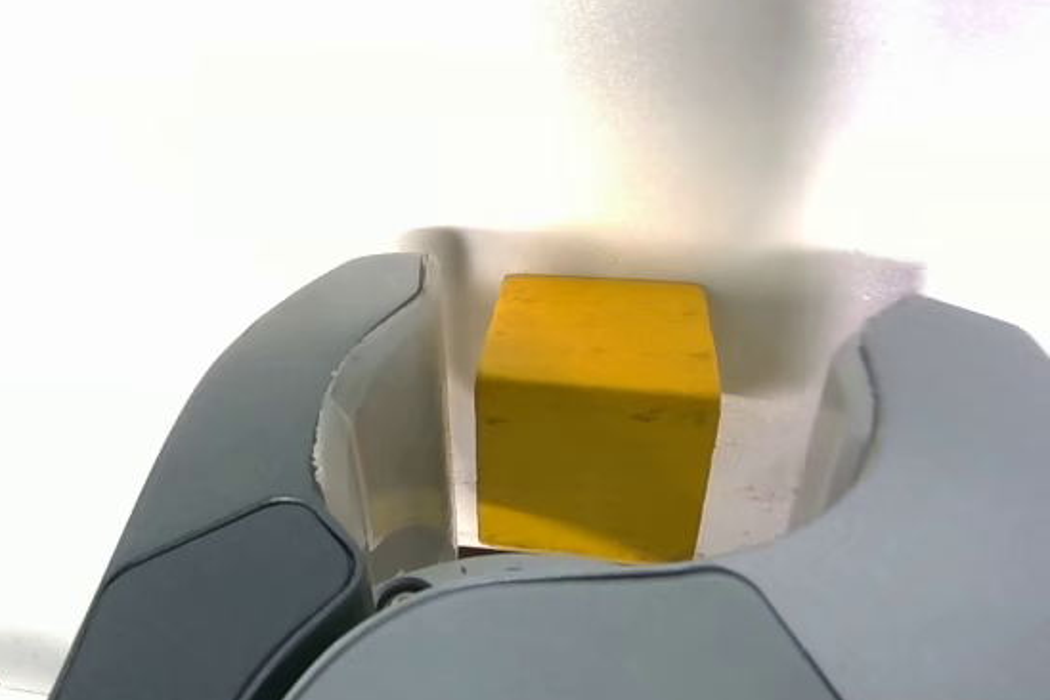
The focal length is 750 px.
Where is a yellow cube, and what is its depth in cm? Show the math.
Position in the image: (597, 377)
Endpoints: (477, 411), (715, 425)
Apparent size = sqrt((715 - 477)^2 + (425 - 411)^2) = 238 px
Actual size: about 3.8 cm
Distance from the camera = focal length * actual size / apparent size = 750 * 3.8 / 238 = 12.0 cm
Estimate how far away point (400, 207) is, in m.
0.158
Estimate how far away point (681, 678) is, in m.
0.053
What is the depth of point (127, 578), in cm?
6.9
